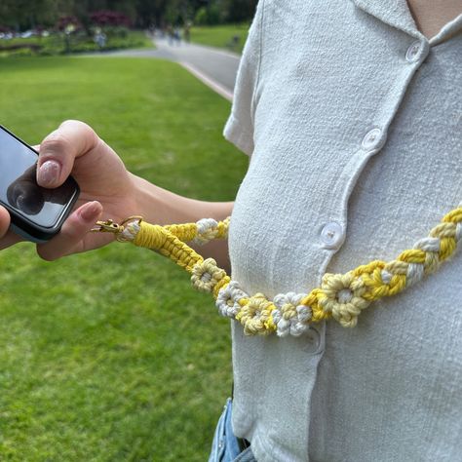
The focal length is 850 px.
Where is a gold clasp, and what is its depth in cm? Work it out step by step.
Position in the image: (115, 226)
Endpoints: (92, 231), (141, 220)
Apparent span = sqrt((141 - 92)^2 + (231 - 220)^2) = 50 px
True span ≈ 3.6 cm
Distance = focal length * true span / apparent span = 850 * 3.6 / 50 = 61.2 cm
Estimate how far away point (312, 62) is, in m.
0.594
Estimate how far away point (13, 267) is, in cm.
88.9
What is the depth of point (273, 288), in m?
0.589
